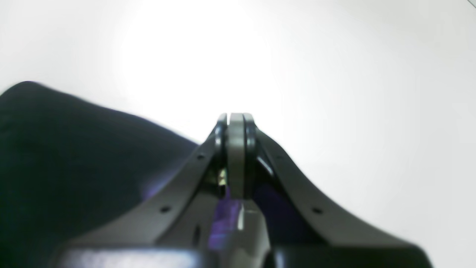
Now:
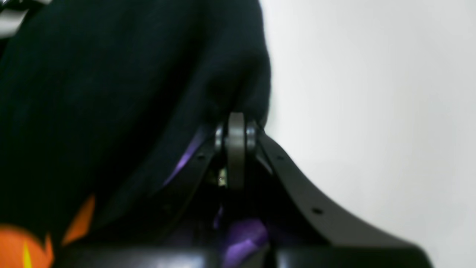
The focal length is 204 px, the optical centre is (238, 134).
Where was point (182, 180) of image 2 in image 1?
on the gripper
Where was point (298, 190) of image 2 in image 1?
on the gripper
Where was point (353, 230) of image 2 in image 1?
on the gripper
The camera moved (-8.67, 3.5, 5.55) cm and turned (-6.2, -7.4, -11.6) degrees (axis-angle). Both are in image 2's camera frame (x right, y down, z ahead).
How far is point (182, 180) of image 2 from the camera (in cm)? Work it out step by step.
In image 1: it moves with the camera, so can't triangulate
Depth ≈ 6.9 cm
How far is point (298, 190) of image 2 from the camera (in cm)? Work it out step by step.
In image 1: it moves with the camera, so can't triangulate
Depth ≈ 6.5 cm
